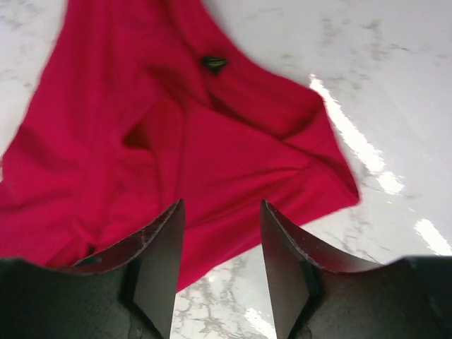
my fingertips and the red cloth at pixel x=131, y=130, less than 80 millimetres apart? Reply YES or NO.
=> NO
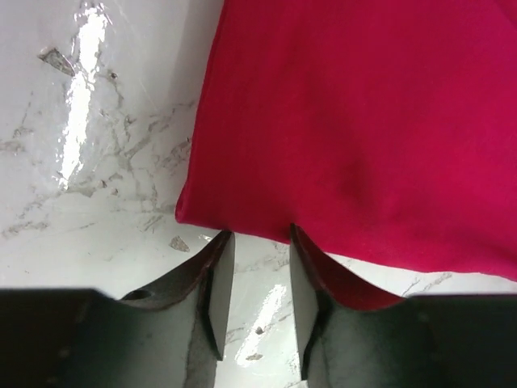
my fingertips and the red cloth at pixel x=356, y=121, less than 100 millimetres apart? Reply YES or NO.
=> YES
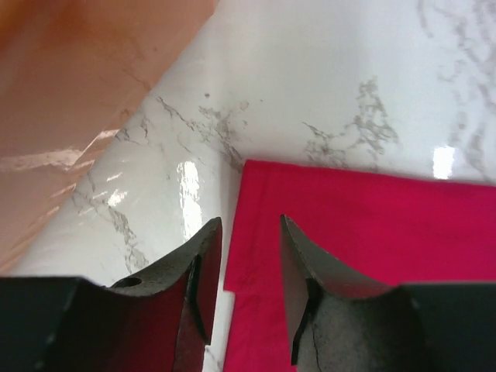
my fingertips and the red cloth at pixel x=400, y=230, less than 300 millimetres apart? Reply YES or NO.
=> YES
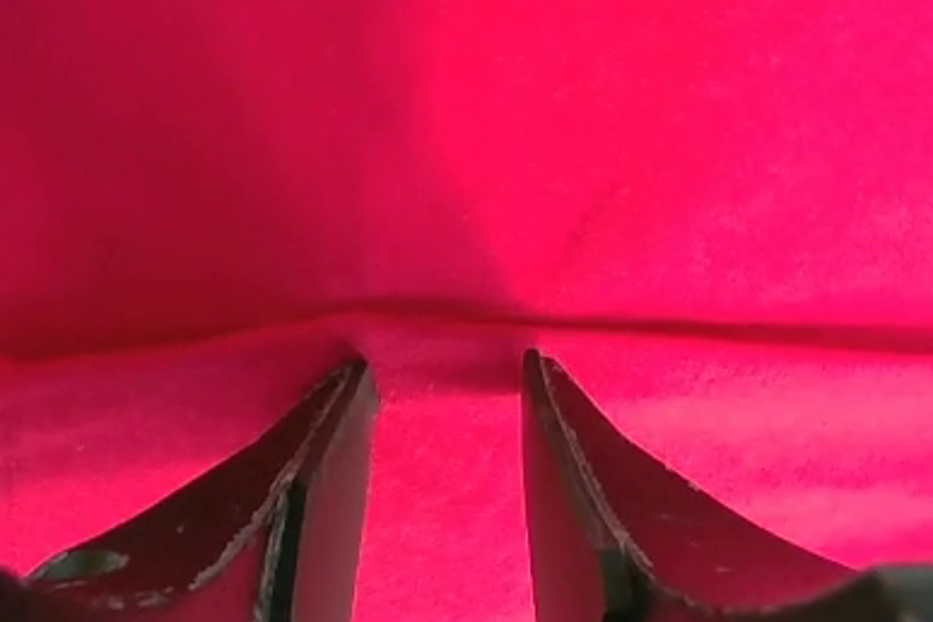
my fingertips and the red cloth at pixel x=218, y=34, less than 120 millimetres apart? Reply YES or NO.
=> YES
